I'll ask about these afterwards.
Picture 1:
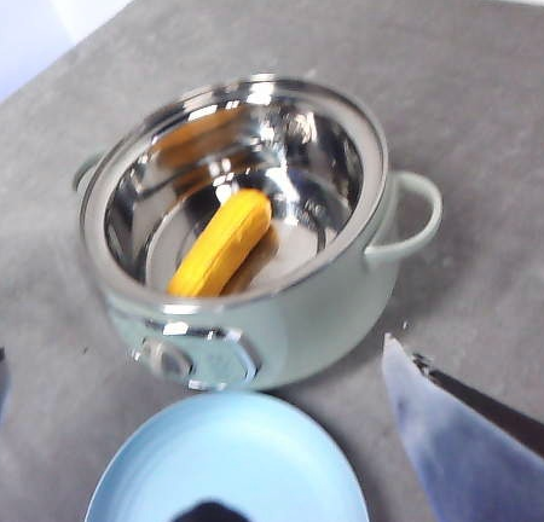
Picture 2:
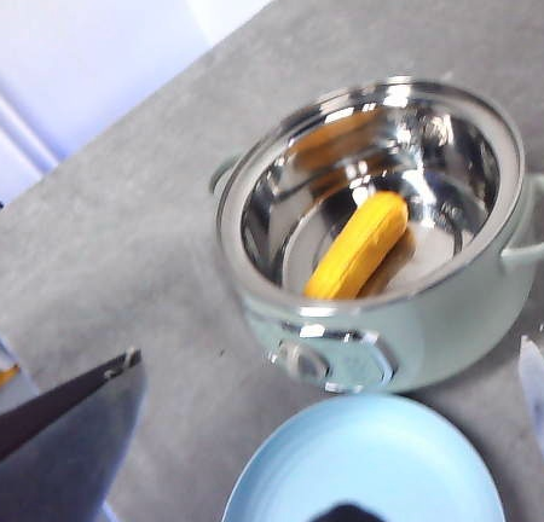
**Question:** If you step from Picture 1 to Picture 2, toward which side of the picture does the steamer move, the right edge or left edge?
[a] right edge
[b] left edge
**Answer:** a

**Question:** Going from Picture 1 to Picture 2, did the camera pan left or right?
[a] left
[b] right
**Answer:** a

